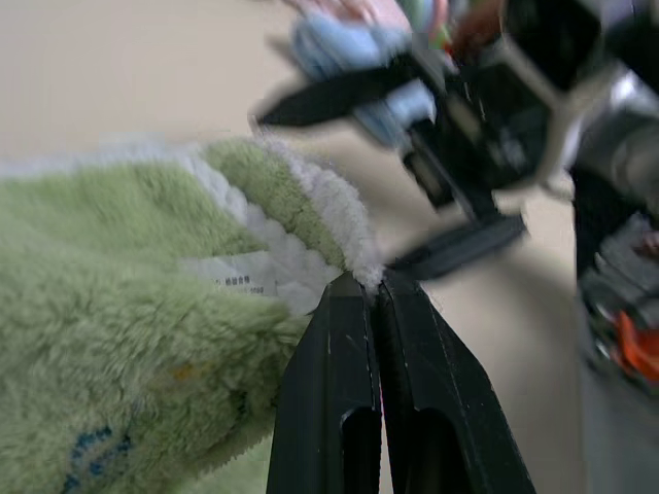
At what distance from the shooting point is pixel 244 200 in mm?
131

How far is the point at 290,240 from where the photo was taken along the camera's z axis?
121 mm

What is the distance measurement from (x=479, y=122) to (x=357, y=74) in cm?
6.2

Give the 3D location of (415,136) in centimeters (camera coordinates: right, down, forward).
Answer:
(3.7, -4.9, 17.6)

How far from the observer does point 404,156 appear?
193 millimetres

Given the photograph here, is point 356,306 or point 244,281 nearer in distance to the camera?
point 356,306

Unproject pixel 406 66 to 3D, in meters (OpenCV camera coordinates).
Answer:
(0.034, -0.081, 0.180)

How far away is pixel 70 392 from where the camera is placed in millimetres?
77

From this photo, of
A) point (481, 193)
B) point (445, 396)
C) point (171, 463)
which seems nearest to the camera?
point (445, 396)

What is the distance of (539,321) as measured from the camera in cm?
26.4

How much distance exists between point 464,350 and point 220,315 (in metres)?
0.048

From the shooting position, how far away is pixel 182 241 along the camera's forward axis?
0.119 m

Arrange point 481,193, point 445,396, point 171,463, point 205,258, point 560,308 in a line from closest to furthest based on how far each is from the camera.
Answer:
1. point 445,396
2. point 171,463
3. point 205,258
4. point 481,193
5. point 560,308

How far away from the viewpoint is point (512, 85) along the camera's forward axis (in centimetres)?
15.2

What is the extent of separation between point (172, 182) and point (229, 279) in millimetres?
39

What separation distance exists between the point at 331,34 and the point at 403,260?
0.978ft

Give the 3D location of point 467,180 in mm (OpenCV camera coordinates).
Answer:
(58, -28, 170)

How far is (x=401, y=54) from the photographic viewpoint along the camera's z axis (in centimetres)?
18.1

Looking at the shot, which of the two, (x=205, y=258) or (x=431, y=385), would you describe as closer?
(x=431, y=385)

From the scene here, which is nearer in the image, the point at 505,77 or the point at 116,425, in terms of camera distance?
the point at 116,425

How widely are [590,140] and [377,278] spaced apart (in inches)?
9.84

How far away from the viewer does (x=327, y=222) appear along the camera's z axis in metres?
0.123

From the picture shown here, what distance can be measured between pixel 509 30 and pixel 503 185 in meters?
0.064
